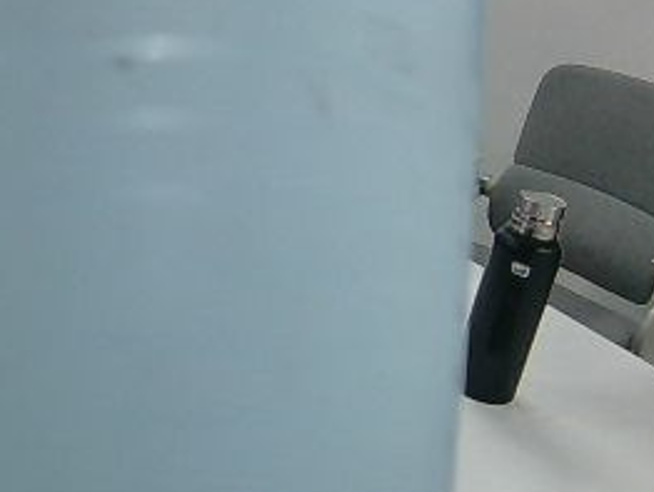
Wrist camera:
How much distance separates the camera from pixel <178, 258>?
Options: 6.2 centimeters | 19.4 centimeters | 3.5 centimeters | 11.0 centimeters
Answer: 11.0 centimeters
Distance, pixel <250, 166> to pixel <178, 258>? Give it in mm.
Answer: 11 millimeters.
